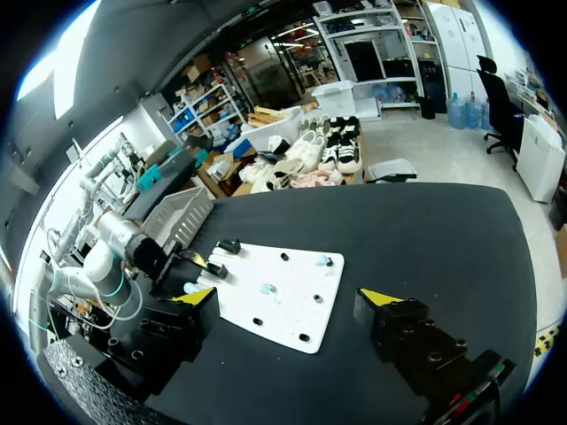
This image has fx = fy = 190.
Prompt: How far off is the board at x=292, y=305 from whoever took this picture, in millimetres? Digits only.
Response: 259

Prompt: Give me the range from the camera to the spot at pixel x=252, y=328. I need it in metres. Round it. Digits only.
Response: 0.26

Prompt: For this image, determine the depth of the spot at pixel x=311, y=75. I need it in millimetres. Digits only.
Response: 3620

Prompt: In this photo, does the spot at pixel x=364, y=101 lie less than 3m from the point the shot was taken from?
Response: Yes.

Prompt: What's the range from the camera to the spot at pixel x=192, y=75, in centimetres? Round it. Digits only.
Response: 245

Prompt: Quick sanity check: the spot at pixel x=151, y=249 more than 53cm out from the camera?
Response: No.

